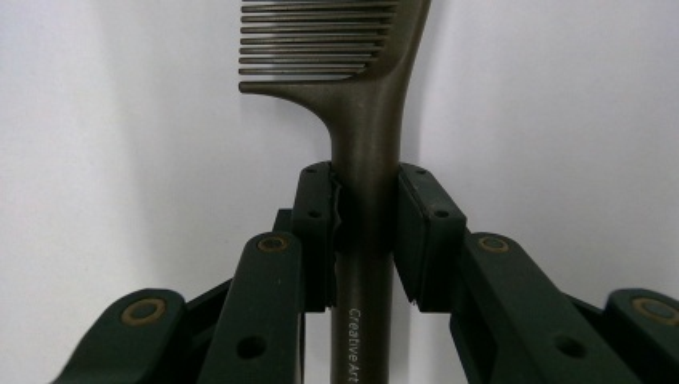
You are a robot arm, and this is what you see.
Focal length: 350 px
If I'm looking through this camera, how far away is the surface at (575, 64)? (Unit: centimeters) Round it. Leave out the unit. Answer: 10
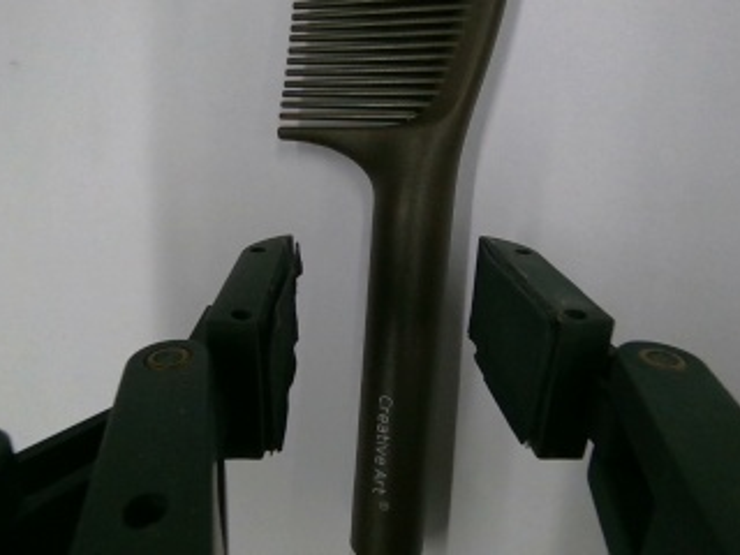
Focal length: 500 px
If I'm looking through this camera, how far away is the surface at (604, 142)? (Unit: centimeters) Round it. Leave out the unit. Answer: 12
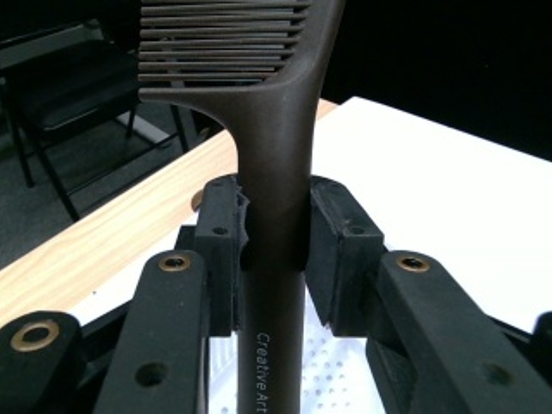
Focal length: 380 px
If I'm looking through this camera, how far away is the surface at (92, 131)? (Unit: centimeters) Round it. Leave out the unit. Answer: 155
